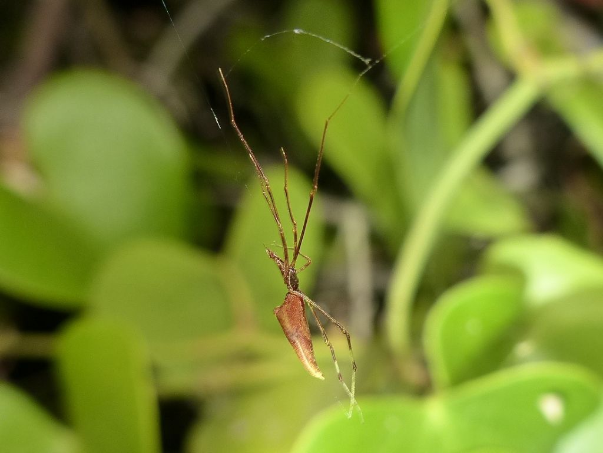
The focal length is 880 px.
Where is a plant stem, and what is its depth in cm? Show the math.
Pixel: (441, 201)
Endpoints: (387, 341), (520, 78)
Size in the image = √((520 - 387)² + (341 - 78)²) = 295 px
Real size ≈ 2.3 cm
Depth = focal length · real size / size in the image = 880 · 2.3 / 295 = 6.9 cm
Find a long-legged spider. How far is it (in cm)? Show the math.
Pixel: (288, 269)
Endpoints: (221, 69), (348, 417)
Size in the image = √((348 - 221)² + (417 - 69)²) = 370 px
Real size ≈ 2.3 cm
Depth = focal length · real size / size in the image = 880 · 2.3 / 370 = 5.5 cm
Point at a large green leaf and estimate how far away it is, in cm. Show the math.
Pixel: (108, 156)
Endpoints: (45, 83), (176, 235)
Size in the image = √((176 - 45)² + (235 - 83)²) = 201 px
Real size ≈ 1.8 cm
Depth = focal length · real size / size in the image = 880 · 1.8 / 201 = 7.9 cm
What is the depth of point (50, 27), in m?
0.09
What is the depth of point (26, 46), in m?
0.09
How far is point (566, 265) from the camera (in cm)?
6.5
